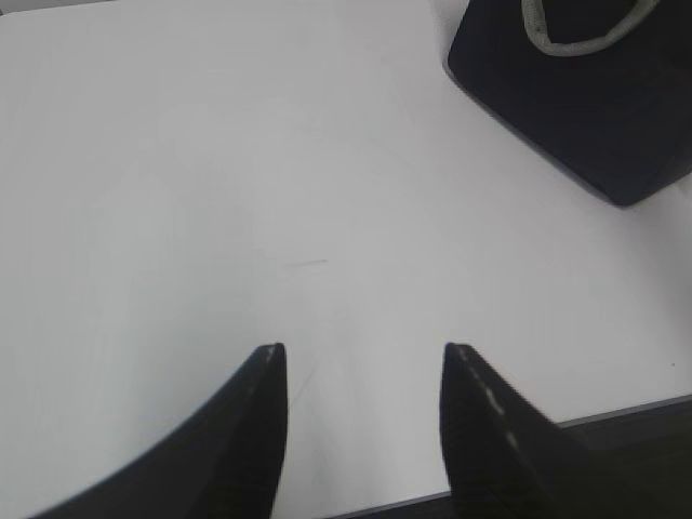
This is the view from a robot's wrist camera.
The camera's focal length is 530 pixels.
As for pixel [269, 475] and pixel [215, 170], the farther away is pixel [215, 170].
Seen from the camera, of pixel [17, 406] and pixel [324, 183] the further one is pixel [324, 183].
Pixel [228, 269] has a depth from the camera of 436 millimetres.
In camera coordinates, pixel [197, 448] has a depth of 77 millimetres.
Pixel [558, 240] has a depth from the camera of 447 millimetres.
